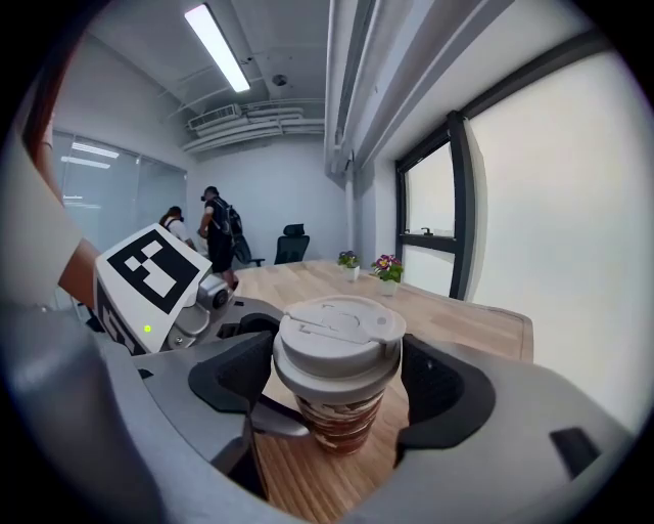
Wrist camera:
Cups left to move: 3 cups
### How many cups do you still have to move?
3 cups.

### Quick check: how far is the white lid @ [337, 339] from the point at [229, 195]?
3.31 metres

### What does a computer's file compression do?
It encodes a file's data so that it takes up less storage space.

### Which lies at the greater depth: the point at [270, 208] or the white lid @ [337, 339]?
the point at [270, 208]

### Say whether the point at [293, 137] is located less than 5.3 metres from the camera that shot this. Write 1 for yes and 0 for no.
1

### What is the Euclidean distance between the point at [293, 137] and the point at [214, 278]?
3.25 metres

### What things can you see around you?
I can see a lidded cup, a wooden table, two small potted plants, an office chair, two people, a window and a black-and-white marker.

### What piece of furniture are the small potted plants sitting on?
A wooden table.

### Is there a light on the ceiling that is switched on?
Yes, a long ceiling light is switched on.

